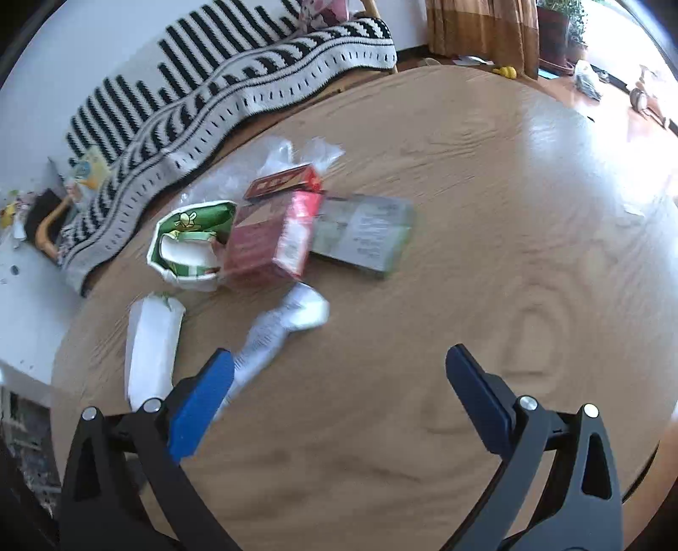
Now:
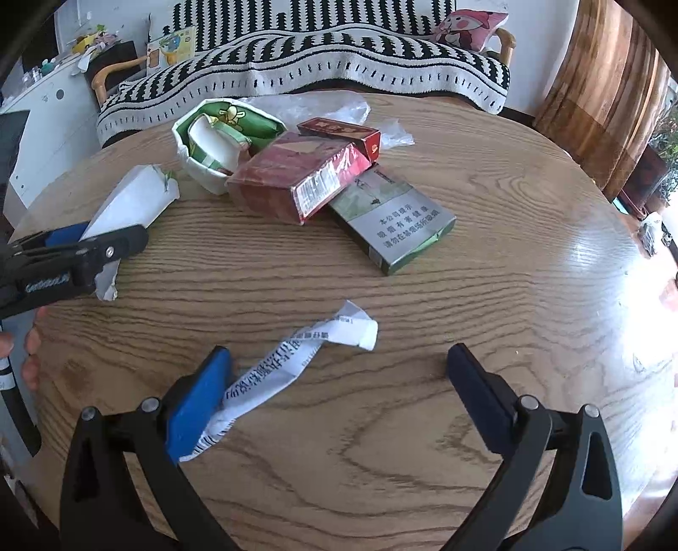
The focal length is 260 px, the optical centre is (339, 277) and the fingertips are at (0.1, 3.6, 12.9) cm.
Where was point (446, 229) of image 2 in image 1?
[410, 213]
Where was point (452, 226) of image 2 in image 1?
[413, 207]
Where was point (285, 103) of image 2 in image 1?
[220, 180]
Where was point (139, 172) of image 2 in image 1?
[141, 309]
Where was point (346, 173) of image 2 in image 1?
[306, 217]
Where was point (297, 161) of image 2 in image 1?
[263, 231]
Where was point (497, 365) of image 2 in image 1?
[506, 294]
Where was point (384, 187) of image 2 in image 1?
[341, 208]
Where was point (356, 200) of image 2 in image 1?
[325, 233]
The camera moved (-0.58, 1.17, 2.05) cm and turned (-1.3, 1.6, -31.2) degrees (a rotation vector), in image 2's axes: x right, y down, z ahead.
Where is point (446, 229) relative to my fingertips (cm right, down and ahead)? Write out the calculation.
Same point in image 1: (410, 213)
Lens distortion: too large to triangulate
Depth by eye ≈ 14.4 cm
Right of the camera ≈ 6.4 cm
Down from the camera ≈ -2.8 cm
Offset = (right, down, depth) - fingertips = (6.4, -2.8, 14.4) - (0.1, 3.6, 12.9) = (6.3, -6.4, 1.5) cm
Between the fingers? no
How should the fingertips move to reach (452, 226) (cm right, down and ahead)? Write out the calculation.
Same point in image 1: (413, 207)
Lens distortion: too large to triangulate
Depth by eye ≈ 14.7 cm
Right of the camera ≈ 6.9 cm
Down from the camera ≈ -3.1 cm
Offset = (right, down, depth) - fingertips = (6.9, -3.1, 14.7) - (0.1, 3.6, 12.9) = (6.8, -6.7, 1.8) cm
Between the fingers? no
